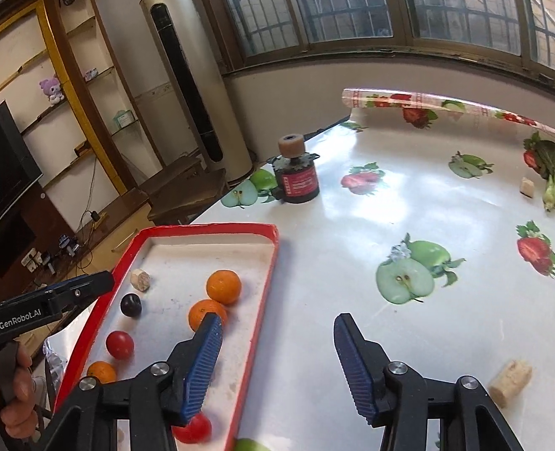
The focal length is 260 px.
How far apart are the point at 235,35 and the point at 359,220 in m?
2.073

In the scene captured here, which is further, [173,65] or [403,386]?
[173,65]

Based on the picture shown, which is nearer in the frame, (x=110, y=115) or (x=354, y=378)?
(x=354, y=378)

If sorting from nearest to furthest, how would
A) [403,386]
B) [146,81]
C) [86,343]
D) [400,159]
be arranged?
[403,386] < [86,343] < [400,159] < [146,81]

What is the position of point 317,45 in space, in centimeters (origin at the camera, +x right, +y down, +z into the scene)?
(24.8, -114.4, 133.2)

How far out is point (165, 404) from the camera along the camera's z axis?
2.30 inches

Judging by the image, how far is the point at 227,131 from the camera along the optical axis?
1.895 meters

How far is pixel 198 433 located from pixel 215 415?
0.029 metres

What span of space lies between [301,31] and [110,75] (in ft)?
4.560

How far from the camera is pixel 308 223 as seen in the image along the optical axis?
0.328 m

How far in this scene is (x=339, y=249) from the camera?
0.280 metres

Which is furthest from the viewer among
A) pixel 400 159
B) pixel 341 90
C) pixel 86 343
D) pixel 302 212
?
pixel 341 90

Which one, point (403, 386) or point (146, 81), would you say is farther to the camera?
point (146, 81)

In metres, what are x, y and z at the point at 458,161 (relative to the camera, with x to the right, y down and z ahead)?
(0.306, -0.116, 0.353)

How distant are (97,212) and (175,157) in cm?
81.2

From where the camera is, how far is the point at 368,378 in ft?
0.230

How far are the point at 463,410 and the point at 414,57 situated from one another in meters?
1.348

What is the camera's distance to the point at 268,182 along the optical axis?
1.333 feet

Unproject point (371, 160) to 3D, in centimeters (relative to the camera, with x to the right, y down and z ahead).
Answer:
(15.8, -11.2, 41.0)

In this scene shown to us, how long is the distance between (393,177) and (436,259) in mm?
167

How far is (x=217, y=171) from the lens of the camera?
1.247 meters

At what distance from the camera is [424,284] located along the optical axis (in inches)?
8.53

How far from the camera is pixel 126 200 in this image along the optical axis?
1.729 m
